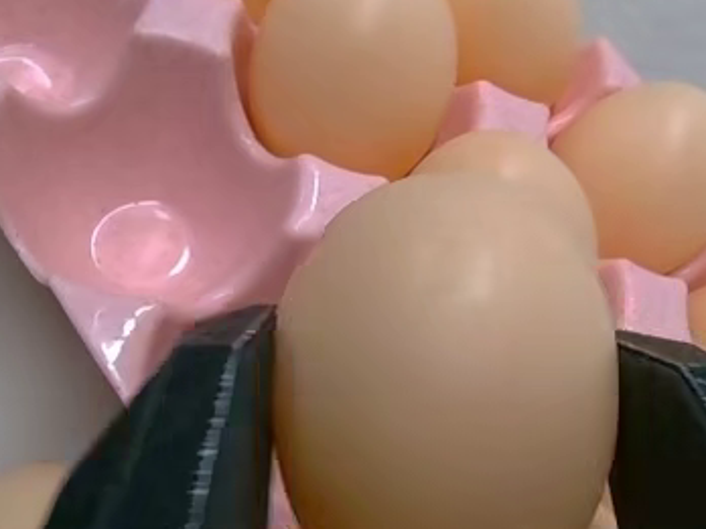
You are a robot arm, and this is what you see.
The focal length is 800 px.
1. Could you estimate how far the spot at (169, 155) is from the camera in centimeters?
~15 cm
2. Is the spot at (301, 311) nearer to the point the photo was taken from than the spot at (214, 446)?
no
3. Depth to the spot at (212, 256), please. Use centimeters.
~15 cm
